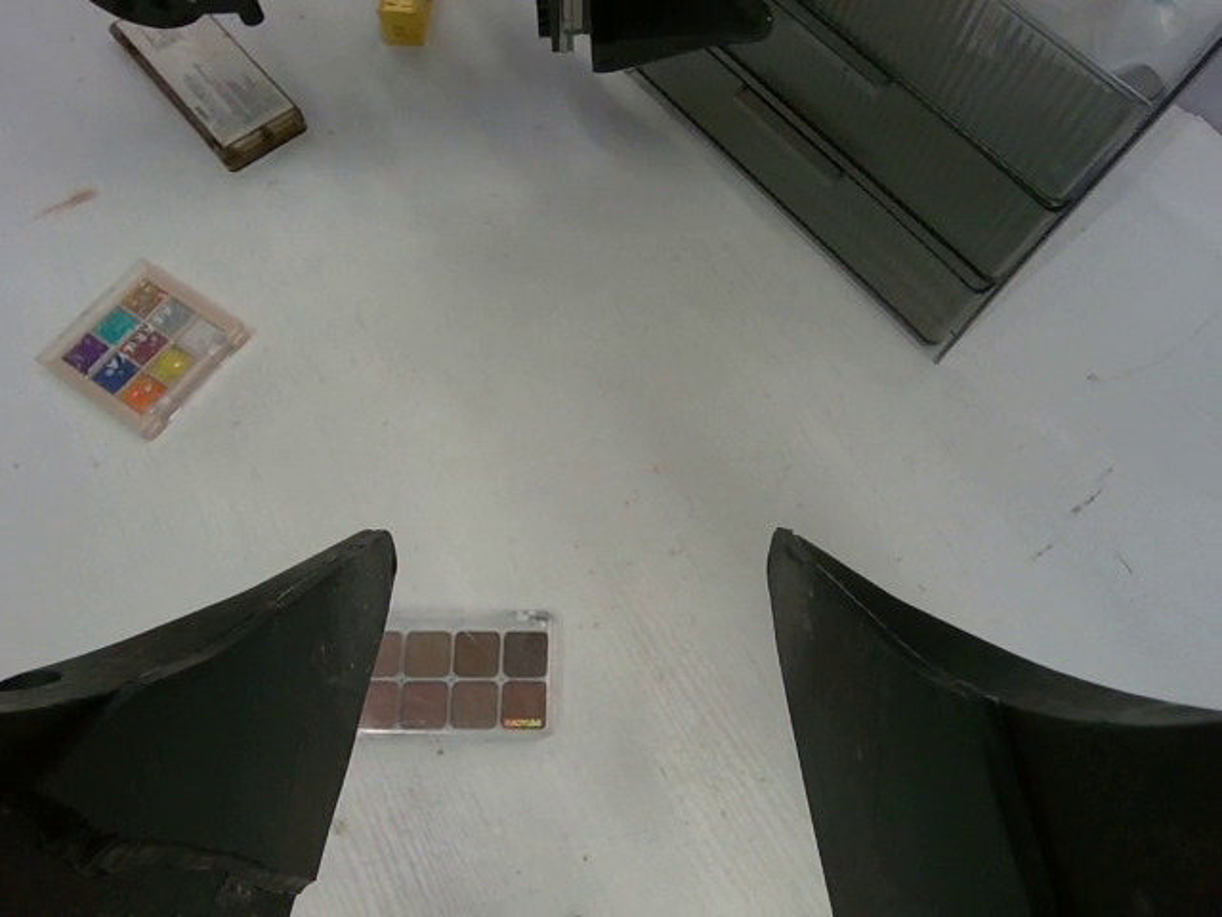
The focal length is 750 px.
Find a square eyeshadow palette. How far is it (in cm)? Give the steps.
Location: (149, 342)
Edges: (93, 401), (195, 292)
Size in the image = √((195 − 93)² + (401 − 292)²) = 149 px
Actual size ≈ 7.2 cm
Depth = focal length × actual size ÷ size in the image = 750 × 7.2 ÷ 149 = 36.2 cm
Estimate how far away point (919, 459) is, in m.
0.36
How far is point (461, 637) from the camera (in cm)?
32.3
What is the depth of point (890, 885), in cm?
8.8
